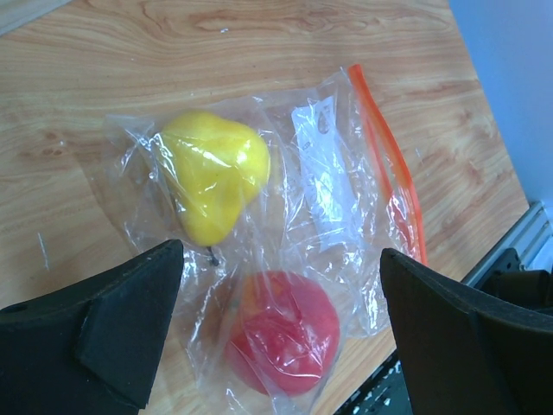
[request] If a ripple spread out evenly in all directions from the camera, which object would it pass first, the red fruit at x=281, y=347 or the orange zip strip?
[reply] The red fruit
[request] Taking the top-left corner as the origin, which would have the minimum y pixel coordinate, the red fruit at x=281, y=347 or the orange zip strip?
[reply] The orange zip strip
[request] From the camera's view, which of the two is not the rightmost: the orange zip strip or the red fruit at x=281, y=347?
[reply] The red fruit
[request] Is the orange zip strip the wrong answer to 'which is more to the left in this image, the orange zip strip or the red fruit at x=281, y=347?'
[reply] Yes
